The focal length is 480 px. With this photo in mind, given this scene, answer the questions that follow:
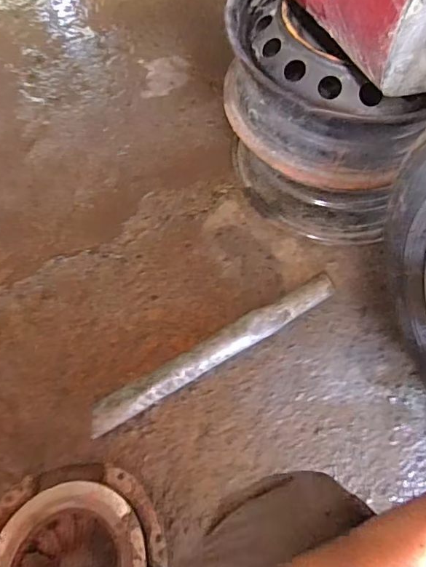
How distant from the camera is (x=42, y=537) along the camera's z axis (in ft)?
2.343

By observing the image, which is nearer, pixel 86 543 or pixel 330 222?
pixel 86 543

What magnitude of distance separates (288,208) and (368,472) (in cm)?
42.1

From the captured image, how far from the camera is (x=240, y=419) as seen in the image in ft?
2.538

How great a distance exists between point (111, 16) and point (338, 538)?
45.27 inches

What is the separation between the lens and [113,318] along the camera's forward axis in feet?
2.753

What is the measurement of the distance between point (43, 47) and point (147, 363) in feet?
2.559

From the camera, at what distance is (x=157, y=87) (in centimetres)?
102.2

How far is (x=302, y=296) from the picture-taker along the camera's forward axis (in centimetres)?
78.8

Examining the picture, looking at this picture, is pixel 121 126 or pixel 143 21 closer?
pixel 121 126

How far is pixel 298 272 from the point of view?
0.831 m

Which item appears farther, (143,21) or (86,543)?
(143,21)

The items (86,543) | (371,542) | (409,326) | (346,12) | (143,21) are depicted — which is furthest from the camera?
(143,21)

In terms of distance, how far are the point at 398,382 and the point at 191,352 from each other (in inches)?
12.76

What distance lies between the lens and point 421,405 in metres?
0.748

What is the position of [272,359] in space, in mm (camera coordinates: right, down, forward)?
(101, 116, 807)

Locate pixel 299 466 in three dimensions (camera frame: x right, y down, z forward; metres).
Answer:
(0.130, 0.256, 0.741)

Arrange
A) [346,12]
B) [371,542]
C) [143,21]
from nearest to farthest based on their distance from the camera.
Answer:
1. [371,542]
2. [346,12]
3. [143,21]

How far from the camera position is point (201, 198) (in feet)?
2.953

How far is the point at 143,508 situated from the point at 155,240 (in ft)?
1.365

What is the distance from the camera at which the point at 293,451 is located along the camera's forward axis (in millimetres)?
746

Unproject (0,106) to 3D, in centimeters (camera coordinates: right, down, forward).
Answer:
(-44.6, -38.3, 103.1)

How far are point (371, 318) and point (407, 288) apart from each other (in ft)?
0.785
